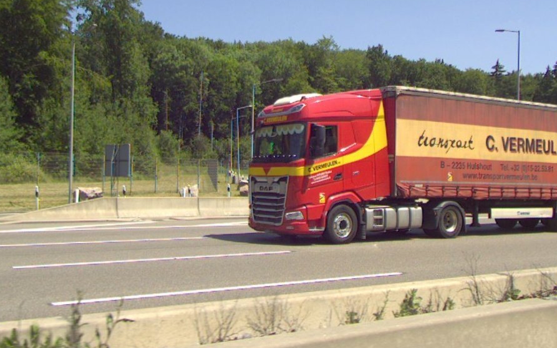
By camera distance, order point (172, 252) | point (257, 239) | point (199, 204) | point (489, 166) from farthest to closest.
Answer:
1. point (199, 204)
2. point (489, 166)
3. point (257, 239)
4. point (172, 252)

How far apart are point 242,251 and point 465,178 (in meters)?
8.53

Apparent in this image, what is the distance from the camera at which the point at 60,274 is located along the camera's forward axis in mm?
9313

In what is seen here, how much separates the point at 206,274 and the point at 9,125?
4242 centimetres

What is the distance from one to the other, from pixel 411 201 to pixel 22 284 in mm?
11642

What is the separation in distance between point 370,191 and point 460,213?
3.73 meters

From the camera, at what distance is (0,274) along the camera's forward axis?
7.94 meters

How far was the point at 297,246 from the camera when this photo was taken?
1392 cm

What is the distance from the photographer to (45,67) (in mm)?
59823

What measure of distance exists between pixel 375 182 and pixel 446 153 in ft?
9.32

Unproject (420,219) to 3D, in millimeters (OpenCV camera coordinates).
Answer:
(3924, 1225, 17476)

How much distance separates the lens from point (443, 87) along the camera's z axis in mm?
17843

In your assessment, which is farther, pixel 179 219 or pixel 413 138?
pixel 179 219

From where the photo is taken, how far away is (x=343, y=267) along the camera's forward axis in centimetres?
1074

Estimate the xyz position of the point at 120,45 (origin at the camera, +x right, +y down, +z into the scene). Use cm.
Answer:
(-1840, -1433, 6984)

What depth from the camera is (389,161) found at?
16.8 m

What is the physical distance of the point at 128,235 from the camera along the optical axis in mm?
15357

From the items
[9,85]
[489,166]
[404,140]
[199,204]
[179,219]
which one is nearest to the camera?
[404,140]

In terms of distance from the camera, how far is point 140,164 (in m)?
65.6

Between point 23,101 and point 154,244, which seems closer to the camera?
point 154,244

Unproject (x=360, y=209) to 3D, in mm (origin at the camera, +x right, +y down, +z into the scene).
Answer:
(2088, 886, 16191)

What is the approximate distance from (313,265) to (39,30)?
170 ft

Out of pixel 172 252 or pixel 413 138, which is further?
pixel 413 138
